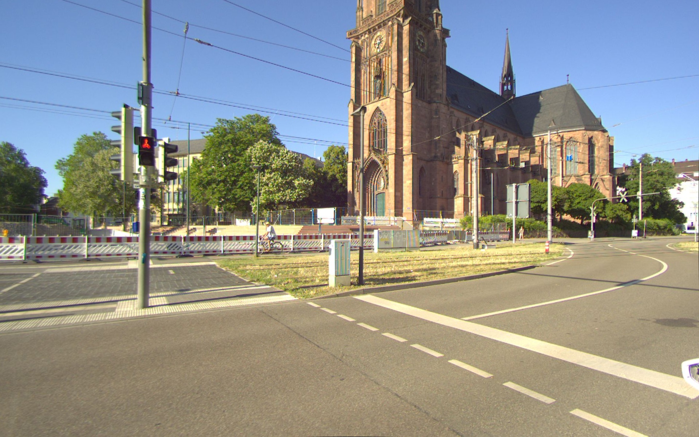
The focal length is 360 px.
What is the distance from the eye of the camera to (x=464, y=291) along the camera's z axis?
8.70 meters

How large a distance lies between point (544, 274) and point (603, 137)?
80.5 meters

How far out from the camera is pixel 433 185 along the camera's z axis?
56.9m

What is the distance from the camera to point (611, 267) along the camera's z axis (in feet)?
45.3

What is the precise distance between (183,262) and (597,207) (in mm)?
58763

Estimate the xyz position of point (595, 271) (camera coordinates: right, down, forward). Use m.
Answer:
(8.35, 1.68, 12.30)

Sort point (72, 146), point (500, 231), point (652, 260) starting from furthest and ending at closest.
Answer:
point (72, 146) → point (500, 231) → point (652, 260)

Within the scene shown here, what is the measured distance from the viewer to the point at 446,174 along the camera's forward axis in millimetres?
58665

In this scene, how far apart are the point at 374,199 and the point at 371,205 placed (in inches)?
44.4

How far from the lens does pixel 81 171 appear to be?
63.2 metres

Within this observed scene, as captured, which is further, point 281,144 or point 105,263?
point 281,144

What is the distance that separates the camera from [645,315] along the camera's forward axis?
245 inches

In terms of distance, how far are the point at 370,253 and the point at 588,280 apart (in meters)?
11.5

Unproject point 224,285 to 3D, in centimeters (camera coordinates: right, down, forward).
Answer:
(-351, 169, 983)

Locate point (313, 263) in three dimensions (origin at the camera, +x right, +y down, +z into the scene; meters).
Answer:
(-1.69, 1.78, 15.72)

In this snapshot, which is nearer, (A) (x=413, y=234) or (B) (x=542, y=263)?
(B) (x=542, y=263)

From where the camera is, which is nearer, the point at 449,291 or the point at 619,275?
the point at 449,291

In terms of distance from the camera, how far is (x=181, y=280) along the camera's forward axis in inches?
424

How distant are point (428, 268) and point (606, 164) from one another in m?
80.4

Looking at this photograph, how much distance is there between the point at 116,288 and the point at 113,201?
63.3m

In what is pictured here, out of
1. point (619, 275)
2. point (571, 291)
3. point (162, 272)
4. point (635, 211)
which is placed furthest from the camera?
point (635, 211)

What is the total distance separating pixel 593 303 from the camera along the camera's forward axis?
725 centimetres

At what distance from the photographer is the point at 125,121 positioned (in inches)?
269
